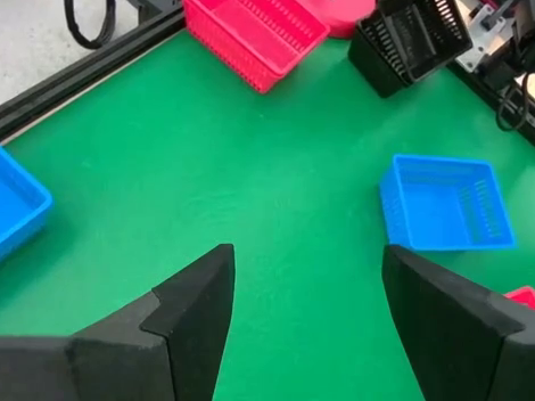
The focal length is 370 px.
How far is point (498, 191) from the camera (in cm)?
45.4
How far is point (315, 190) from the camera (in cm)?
43.9
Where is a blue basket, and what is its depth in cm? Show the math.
Pixel: (444, 209)
Edge pixels: (383, 202), (503, 202)
Size in pixels = 503 - 383 = 120 px
Real size ~ 15.2 cm
Depth = focal length * real size / size in pixels = 370 * 15.2 / 120 = 46.9 cm
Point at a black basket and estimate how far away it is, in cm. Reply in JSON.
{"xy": [413, 30], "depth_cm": 54.9}
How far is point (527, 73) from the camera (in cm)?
54.2
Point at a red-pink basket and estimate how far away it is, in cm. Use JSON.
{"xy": [254, 25], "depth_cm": 48.8}
